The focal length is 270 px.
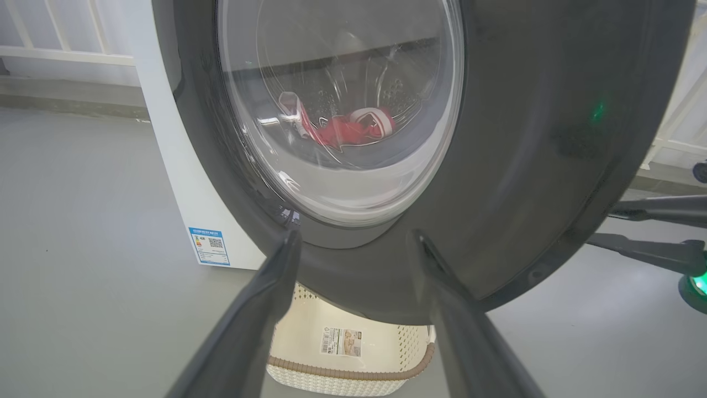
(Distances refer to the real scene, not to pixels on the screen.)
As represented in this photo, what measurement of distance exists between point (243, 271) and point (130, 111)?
40.31 inches

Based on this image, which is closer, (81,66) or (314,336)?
(314,336)

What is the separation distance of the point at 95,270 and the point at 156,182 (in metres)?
0.373

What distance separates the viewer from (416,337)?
1.568 feet

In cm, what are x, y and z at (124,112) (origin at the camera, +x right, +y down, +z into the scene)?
(-100.9, -44.6, 113.4)

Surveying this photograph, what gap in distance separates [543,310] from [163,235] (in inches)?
39.93

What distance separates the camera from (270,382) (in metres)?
0.468

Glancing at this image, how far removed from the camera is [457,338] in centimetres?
6.4

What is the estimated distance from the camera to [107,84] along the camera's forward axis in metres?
1.193

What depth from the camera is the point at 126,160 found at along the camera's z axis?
961 mm

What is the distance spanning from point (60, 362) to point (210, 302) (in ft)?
0.863

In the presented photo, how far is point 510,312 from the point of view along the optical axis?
0.663 meters

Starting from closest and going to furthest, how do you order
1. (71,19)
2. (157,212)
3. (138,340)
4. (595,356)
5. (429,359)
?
(429,359) → (138,340) → (595,356) → (157,212) → (71,19)

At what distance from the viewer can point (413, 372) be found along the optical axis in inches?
15.04

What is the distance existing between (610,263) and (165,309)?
127.6cm

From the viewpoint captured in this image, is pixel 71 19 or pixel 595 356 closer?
pixel 595 356

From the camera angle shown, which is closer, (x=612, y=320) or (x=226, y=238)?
(x=226, y=238)

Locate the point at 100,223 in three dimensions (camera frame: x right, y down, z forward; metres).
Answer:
(-0.699, 0.025, 0.713)

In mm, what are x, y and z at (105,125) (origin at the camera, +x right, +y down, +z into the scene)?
(-1110, -398, 1151)

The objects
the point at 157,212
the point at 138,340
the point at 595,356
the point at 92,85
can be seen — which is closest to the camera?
the point at 138,340

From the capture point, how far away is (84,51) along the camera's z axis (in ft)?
3.481

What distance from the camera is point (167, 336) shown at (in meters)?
0.515

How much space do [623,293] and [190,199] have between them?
3.807 feet
